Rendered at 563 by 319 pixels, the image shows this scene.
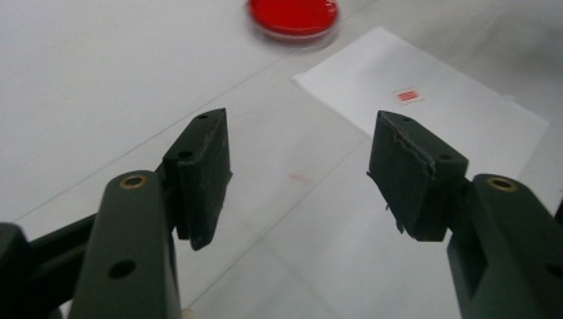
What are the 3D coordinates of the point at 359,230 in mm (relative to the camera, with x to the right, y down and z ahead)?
(41, 38, 154)

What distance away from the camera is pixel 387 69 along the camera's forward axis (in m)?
0.23

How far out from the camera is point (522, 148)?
192 mm

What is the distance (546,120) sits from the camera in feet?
0.68

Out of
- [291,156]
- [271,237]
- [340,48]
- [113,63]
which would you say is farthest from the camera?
[340,48]

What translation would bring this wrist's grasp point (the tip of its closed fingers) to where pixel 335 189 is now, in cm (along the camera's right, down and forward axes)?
(2.6, 2.2, 5.9)

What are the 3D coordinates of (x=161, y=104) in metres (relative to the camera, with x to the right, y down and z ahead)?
(-0.081, -0.037, 0.193)

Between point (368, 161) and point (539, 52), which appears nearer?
point (368, 161)

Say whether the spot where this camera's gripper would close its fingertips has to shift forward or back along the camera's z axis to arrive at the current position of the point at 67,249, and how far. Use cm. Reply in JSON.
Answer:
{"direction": "back", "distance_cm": 4.0}

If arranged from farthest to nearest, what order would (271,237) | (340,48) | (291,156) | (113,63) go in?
(340,48) > (113,63) > (291,156) > (271,237)

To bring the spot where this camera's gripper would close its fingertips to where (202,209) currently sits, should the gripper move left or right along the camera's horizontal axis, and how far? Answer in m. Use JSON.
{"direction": "left", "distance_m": 0.027}

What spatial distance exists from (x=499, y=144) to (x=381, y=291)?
0.14m

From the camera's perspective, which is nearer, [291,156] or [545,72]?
[291,156]

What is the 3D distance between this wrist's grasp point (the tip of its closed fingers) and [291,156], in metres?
0.07

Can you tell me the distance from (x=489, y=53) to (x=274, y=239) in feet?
0.81

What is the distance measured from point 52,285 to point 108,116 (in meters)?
0.15

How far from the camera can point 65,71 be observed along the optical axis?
20.4 cm

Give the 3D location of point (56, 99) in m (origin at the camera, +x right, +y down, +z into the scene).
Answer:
(-0.149, -0.040, 0.189)

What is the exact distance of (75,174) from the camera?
0.16 metres

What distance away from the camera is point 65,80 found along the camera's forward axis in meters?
0.20

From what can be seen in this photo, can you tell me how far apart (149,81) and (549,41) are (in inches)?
13.66

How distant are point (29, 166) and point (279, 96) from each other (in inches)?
6.09

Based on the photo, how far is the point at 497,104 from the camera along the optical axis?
213mm

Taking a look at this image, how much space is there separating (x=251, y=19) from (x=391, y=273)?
20.5cm

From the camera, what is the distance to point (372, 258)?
0.15 m

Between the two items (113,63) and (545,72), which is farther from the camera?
(545,72)

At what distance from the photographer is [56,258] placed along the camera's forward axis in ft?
0.21
